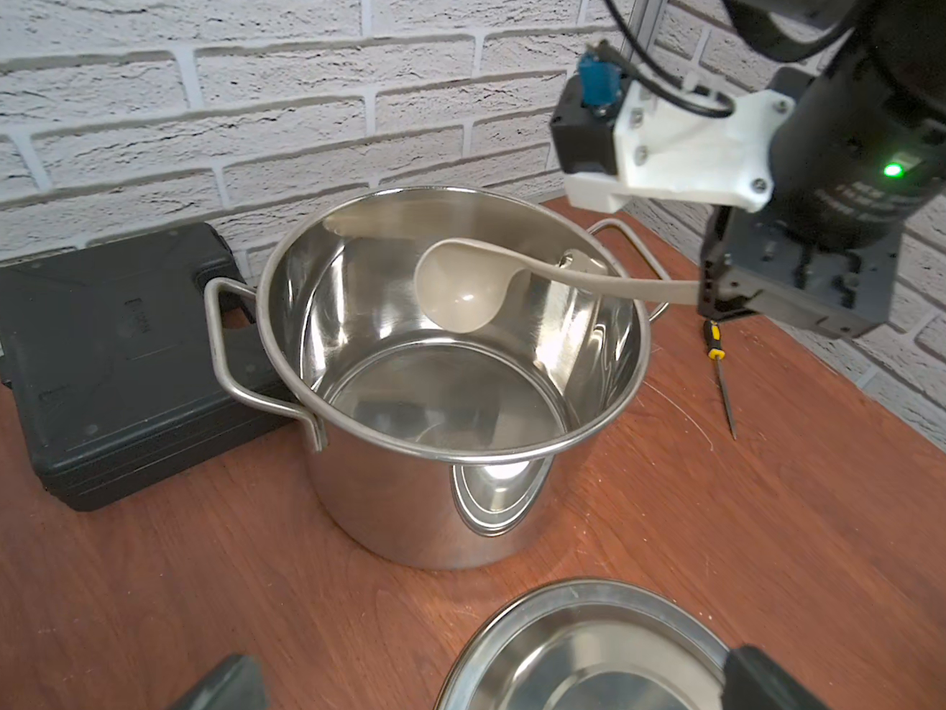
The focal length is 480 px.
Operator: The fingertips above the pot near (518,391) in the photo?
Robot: No.
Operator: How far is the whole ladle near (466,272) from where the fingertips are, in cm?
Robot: 38.4 centimetres.
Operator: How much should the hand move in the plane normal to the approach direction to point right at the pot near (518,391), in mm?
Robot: Right by 23 millimetres, down by 135 millimetres.
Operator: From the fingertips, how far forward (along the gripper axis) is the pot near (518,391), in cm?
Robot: 37.7 centimetres.
